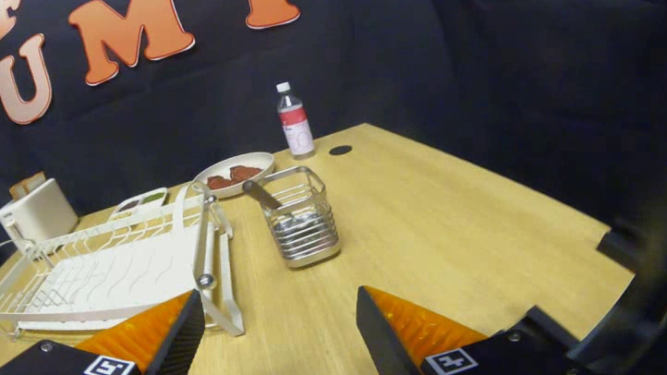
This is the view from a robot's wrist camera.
<question>For the small bottle at pixel (294, 121) and point (377, 78), whose distance to the camera is larger?
(A) point (377, 78)
(B) the small bottle at pixel (294, 121)</question>
<answer>A</answer>
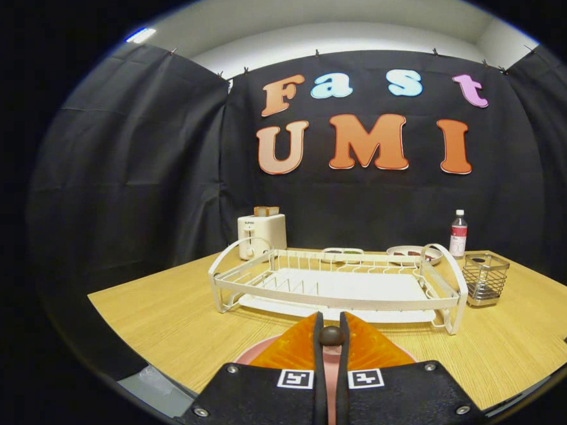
<question>For the white toaster at pixel (261, 234) and the table at pixel (169, 322), whose distance to the camera is larger?
(A) the table
(B) the white toaster</question>
<answer>B</answer>
